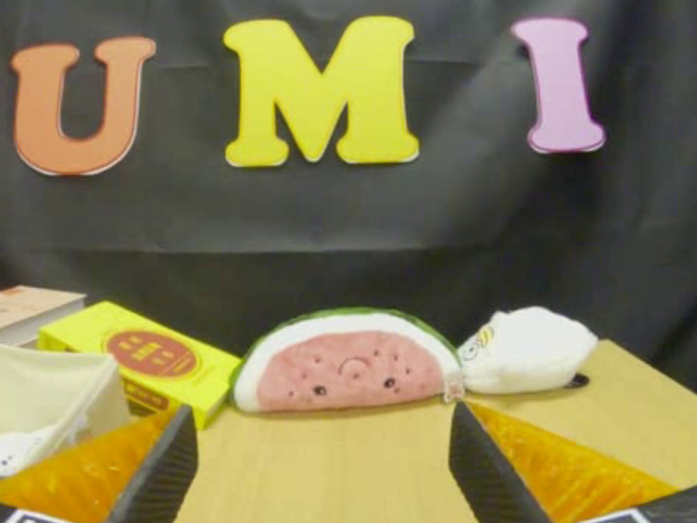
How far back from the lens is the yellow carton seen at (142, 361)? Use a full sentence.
The yellow carton seen at (142, 361) lies at roughly 61.2 centimetres from the camera.

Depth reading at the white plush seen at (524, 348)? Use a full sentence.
From where the picture was taken, the white plush seen at (524, 348) is about 62.1 centimetres away.

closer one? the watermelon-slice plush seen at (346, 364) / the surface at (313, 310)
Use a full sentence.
Comparing how far the watermelon-slice plush seen at (346, 364) and the surface at (313, 310) are from the camera, the nearer is the watermelon-slice plush seen at (346, 364).

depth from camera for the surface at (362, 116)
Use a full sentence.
The range from the camera to the surface at (362, 116) is 88.1 centimetres.

